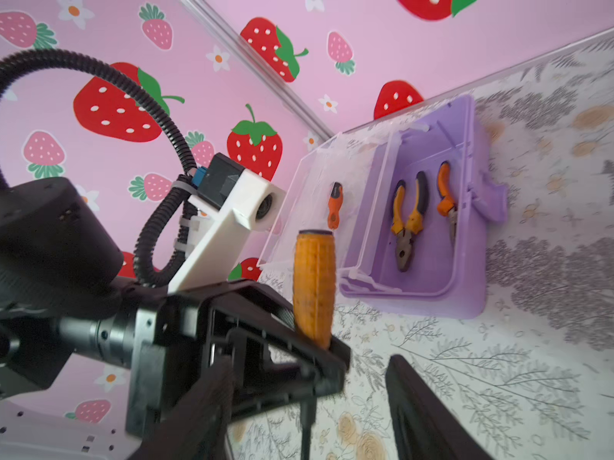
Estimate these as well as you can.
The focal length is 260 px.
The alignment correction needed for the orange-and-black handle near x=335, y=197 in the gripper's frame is 4.7 centimetres to the right and 6.6 centimetres down.
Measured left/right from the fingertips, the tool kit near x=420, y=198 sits 16.9 centimetres to the right.
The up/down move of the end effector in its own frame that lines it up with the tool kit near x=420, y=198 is 5.4 centimetres down.
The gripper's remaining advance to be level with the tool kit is 29.8 centimetres.
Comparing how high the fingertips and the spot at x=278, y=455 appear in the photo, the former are higher.
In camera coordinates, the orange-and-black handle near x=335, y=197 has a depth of 42.5 centimetres.
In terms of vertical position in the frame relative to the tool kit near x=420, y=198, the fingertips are further down.
